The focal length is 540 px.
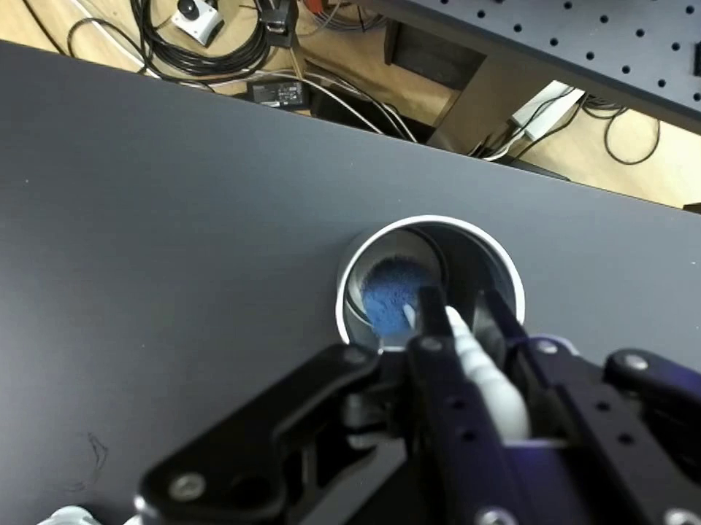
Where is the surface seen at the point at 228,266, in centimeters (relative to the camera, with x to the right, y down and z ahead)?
(-10.7, 0.4, 47.0)

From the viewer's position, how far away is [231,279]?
18.52 inches

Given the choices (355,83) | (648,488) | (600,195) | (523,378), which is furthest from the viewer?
(355,83)

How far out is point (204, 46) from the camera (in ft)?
3.942

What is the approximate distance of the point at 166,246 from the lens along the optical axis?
470 millimetres

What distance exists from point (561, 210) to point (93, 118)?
0.412 metres

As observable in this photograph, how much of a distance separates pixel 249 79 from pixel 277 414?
1204 millimetres

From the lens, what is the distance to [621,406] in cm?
9.7

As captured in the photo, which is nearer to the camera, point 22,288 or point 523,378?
point 523,378

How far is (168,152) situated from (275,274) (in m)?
0.140

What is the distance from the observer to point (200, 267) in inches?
18.52

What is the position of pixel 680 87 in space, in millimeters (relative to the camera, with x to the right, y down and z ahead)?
(254, -135, 407)

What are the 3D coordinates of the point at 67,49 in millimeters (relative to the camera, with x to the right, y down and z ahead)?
(-630, -475, 1213)

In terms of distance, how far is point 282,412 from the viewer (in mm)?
101

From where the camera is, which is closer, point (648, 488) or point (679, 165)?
point (648, 488)

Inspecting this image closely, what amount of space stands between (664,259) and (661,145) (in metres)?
0.889

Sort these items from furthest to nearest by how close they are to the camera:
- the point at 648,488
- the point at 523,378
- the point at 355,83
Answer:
1. the point at 355,83
2. the point at 523,378
3. the point at 648,488

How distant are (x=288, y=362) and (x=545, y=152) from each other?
938 millimetres

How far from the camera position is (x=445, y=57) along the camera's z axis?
104.0cm

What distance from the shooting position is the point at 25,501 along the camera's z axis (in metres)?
0.480

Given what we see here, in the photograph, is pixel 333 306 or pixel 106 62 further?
pixel 106 62

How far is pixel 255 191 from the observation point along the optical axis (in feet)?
1.531

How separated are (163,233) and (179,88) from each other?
0.126 m
